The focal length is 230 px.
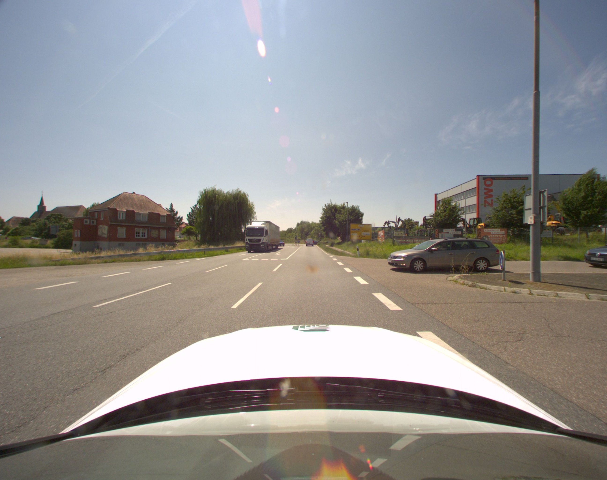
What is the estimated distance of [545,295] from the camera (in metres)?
5.90

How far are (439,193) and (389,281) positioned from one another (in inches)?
2585

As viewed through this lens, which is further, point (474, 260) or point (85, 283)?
point (474, 260)

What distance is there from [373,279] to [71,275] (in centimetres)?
1388

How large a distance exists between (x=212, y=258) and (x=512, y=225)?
3137 centimetres

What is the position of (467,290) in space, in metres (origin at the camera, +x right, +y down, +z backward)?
(4.56, 1.46, -6.49)

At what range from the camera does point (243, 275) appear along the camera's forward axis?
387 inches

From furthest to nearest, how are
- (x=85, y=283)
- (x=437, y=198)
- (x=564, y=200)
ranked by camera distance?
(x=437, y=198) > (x=564, y=200) > (x=85, y=283)

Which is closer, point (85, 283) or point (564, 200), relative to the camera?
point (85, 283)

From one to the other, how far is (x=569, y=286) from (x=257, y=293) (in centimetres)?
874

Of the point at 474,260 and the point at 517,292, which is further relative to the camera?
the point at 474,260

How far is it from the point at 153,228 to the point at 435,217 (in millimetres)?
55855

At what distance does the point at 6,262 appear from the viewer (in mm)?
16177

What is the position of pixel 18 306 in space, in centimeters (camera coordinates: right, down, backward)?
(-690, 160, -541)

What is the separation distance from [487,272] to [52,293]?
1521cm

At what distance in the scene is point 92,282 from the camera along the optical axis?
8714 millimetres

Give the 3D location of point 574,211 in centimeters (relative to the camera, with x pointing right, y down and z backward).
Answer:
(3026, -300, -2575)

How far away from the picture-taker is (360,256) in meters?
18.7

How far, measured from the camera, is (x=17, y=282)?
9375 millimetres

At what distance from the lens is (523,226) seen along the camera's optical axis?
2480 cm

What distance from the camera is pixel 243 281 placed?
330 inches

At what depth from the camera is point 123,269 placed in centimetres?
1270

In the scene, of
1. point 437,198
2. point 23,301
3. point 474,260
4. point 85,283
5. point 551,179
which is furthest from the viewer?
point 437,198
